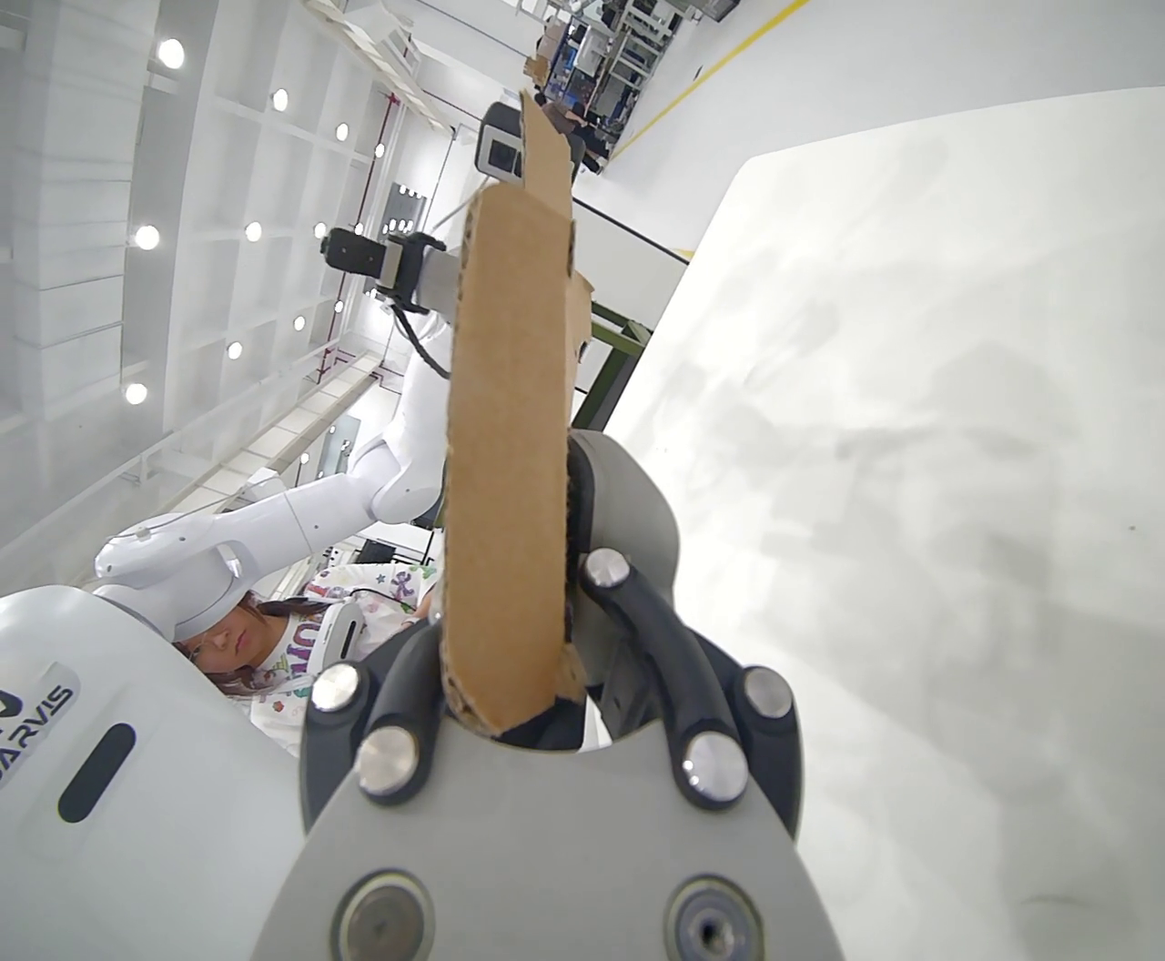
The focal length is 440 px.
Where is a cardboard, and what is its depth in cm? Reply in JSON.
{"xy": [507, 659], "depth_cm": 7.0}
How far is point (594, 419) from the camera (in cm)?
133.4
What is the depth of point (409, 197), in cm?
596.2
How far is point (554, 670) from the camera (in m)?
0.075
